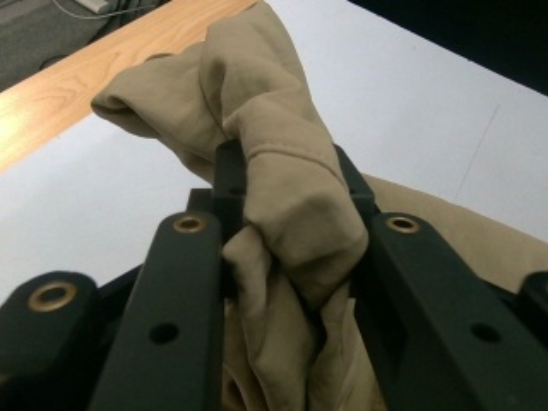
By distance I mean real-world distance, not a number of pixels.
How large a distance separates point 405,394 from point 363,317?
20 millimetres

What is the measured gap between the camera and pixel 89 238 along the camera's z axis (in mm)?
254

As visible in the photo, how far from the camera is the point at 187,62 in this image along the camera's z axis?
127 mm

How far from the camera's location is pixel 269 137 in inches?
3.49

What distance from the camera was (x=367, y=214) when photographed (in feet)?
0.302

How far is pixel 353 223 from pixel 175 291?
4.0 centimetres

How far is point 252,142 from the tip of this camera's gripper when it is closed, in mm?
21

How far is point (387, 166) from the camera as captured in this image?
34.4 cm

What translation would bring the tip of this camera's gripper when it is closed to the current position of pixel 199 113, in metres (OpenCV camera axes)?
(-0.022, -0.025, 0.010)

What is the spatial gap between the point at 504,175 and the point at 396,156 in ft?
0.349

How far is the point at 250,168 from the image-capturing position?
86mm

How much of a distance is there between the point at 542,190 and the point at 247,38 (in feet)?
1.185

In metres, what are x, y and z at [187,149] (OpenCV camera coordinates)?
(-0.030, -0.019, 0.126)

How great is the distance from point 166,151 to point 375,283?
0.262 metres

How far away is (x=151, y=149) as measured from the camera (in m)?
0.307

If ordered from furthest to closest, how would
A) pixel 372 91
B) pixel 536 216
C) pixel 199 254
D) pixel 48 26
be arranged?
pixel 48 26
pixel 372 91
pixel 536 216
pixel 199 254

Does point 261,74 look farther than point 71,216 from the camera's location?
No

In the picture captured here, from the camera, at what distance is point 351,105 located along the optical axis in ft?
1.252

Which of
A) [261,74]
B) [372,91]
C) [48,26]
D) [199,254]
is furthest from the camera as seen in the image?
[48,26]

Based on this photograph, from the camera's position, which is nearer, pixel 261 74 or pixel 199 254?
pixel 199 254

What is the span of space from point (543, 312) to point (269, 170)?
0.055 m

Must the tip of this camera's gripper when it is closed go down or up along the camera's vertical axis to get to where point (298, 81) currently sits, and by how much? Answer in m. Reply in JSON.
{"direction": "up", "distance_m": 0.030}

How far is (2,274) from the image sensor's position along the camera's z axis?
229 millimetres

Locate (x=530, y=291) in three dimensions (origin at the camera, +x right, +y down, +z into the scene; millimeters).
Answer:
(44, 15, 67)

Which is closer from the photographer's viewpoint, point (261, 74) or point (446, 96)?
point (261, 74)

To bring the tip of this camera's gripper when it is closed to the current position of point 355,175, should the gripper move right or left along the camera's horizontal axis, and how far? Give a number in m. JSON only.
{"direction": "right", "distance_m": 0.024}

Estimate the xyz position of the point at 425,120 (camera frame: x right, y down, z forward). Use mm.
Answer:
(153, -86, 388)
